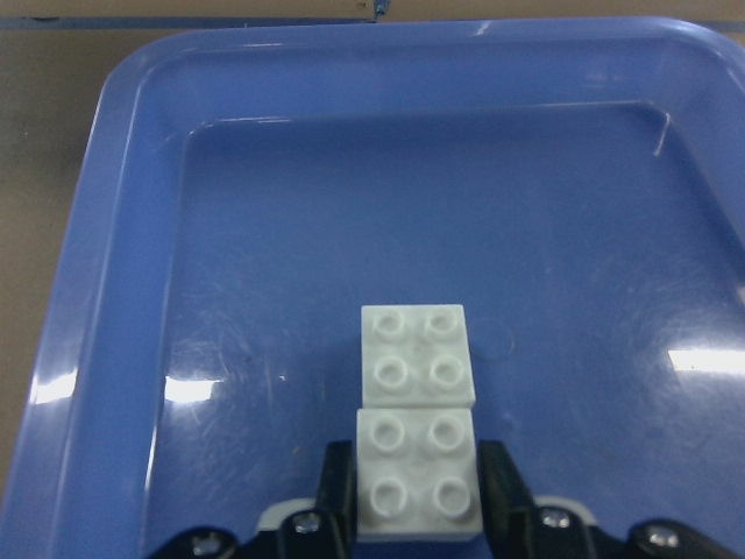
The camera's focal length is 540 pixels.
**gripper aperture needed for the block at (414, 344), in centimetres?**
About 3.2 cm.

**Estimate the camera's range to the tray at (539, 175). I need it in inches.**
Close to 9.0 in.

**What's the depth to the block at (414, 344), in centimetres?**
Roughly 16.2 cm from the viewpoint.

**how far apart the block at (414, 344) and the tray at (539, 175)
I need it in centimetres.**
My estimate is 10.7 cm.

